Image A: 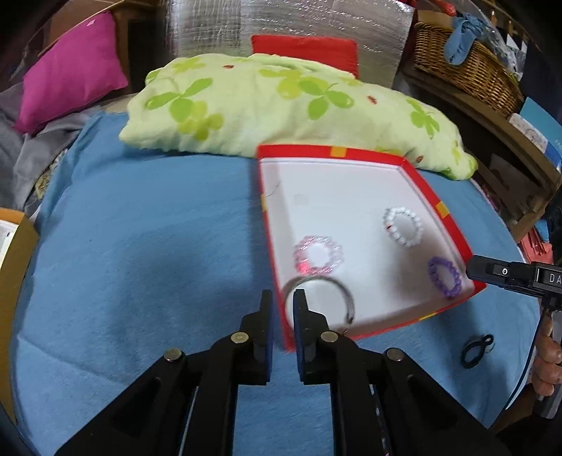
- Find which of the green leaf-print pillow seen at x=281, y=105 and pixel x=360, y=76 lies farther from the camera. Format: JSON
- {"value": "pixel x=360, y=76"}
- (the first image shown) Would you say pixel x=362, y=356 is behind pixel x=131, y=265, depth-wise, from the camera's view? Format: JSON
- {"value": false}
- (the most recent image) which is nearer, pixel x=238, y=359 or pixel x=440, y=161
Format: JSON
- {"value": "pixel x=238, y=359"}
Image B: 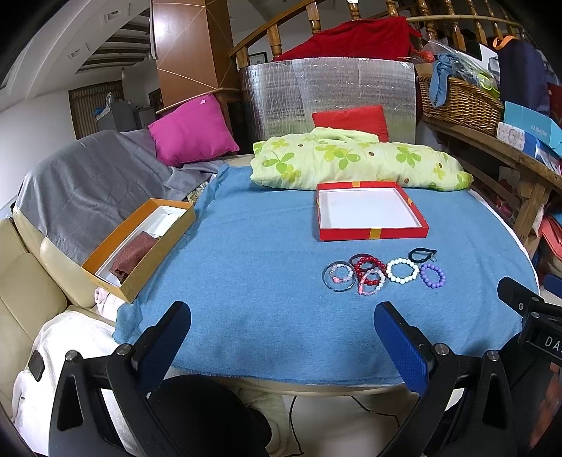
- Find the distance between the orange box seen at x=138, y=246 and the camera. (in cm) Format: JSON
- {"value_cm": 49.9}
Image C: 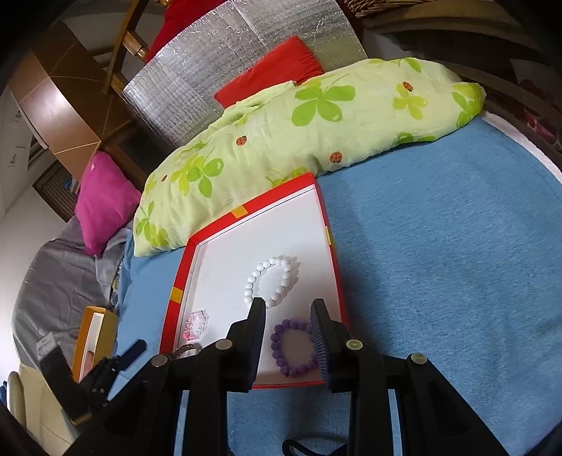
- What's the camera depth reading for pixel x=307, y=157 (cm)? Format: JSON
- {"value_cm": 28.4}
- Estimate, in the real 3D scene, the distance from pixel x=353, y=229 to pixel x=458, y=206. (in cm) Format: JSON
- {"value_cm": 13.3}
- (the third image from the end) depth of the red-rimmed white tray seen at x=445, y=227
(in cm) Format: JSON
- {"value_cm": 25.5}
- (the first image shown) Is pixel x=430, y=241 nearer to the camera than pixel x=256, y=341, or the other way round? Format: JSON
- {"value": "pixel x=256, y=341"}
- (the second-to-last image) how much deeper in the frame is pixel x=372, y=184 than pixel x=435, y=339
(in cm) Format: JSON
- {"value_cm": 38.0}
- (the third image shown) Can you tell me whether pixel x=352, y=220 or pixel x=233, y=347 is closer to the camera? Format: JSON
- {"value": "pixel x=233, y=347"}
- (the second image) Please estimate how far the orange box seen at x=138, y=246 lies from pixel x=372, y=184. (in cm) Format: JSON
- {"value_cm": 72.6}
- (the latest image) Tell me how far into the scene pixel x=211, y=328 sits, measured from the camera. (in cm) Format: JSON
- {"value_cm": 26.4}
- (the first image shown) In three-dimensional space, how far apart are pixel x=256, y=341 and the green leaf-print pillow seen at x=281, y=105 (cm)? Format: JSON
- {"value_cm": 30.3}
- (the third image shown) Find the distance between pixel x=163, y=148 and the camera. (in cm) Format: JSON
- {"value_cm": 87.3}
